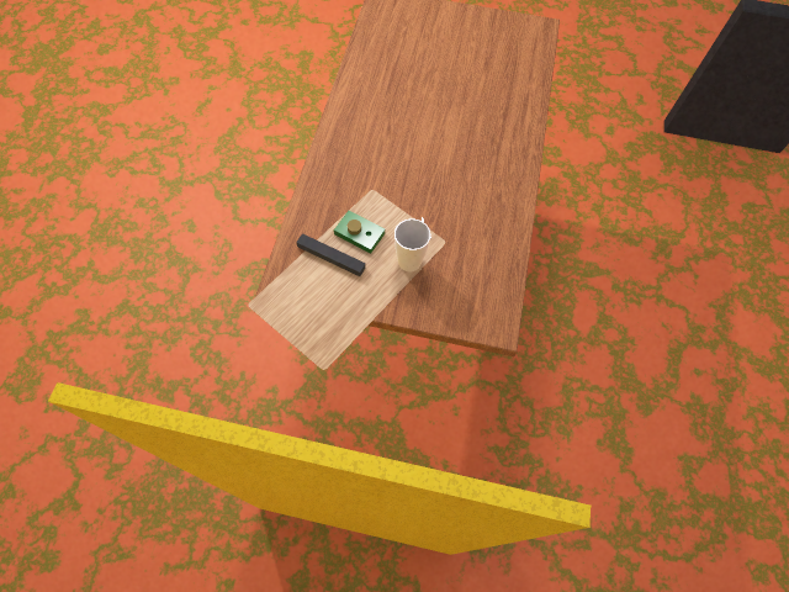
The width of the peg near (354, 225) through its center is 3 centimeters.
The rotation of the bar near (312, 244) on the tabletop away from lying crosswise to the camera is 27 deg.
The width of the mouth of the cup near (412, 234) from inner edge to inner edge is 6 centimeters.
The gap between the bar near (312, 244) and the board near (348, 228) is 3 centimeters.
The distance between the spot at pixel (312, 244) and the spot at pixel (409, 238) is 20 centimeters.
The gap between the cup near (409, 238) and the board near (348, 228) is 5 centimeters.
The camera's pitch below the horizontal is 64 deg.
